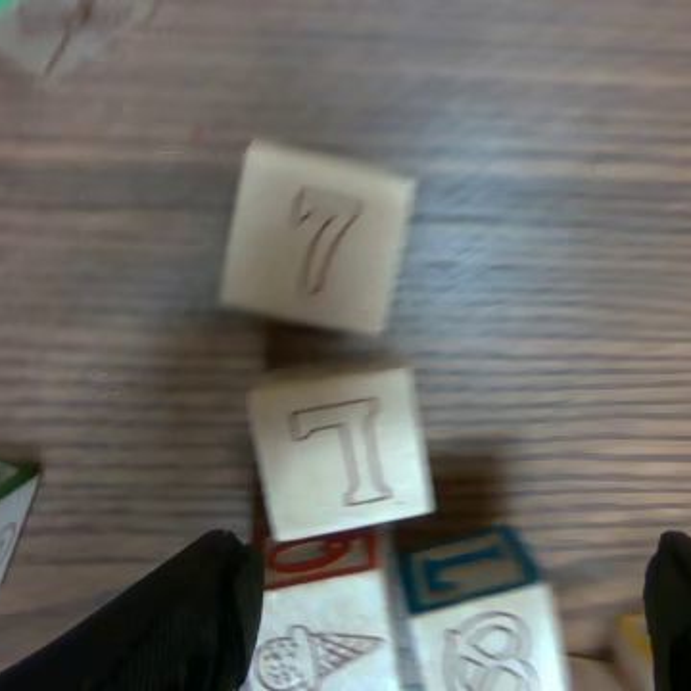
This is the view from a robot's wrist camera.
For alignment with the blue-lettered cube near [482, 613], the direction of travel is right.
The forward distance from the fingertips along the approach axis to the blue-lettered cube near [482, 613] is 0.018 meters.
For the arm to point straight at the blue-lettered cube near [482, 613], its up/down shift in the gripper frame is 0.031 meters down.
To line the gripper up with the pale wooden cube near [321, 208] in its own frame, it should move 0.019 meters left and 0.045 meters up.
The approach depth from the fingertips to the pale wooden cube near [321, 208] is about 0.040 meters.
